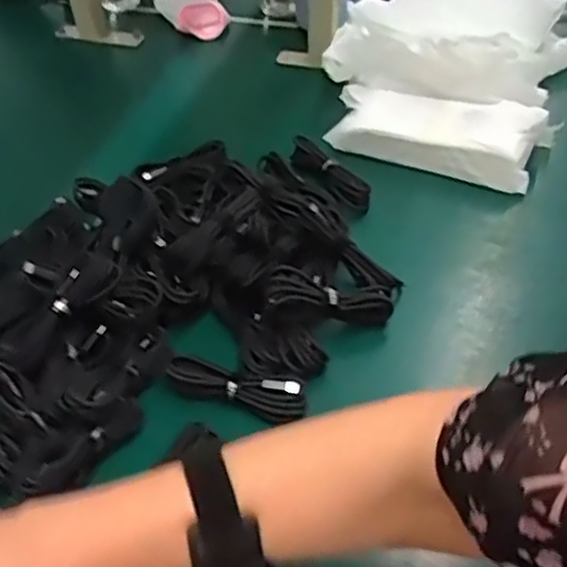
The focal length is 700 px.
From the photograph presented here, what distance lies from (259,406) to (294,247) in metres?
0.160

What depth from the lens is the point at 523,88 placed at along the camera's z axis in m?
0.754

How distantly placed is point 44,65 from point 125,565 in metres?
1.020

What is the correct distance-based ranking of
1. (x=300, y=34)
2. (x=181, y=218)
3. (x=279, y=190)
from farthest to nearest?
(x=300, y=34) → (x=279, y=190) → (x=181, y=218)

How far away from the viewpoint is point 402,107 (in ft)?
2.445

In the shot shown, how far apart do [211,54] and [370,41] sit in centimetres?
26.6

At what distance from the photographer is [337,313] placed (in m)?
0.557

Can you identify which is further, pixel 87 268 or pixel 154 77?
pixel 154 77

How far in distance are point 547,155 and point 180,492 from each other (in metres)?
0.567

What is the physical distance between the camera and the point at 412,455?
0.327m

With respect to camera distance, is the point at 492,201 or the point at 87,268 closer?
the point at 87,268

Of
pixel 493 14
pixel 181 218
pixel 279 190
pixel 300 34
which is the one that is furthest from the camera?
pixel 300 34

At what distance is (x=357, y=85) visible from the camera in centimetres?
76.8

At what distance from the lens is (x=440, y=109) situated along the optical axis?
0.735 m

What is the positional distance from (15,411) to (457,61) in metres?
0.525

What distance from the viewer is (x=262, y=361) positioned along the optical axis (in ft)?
1.754

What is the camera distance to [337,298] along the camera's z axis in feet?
1.806

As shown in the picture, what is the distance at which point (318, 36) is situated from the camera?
876 millimetres

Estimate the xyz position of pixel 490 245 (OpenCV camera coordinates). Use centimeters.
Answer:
(18.6, -3.2, 63.9)

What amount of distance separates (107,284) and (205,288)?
0.079 meters

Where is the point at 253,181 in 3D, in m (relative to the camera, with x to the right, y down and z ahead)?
(-0.029, -0.092, 0.653)

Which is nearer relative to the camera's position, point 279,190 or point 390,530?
point 390,530

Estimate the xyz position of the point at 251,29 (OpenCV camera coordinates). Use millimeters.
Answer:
(-44, -333, 952)
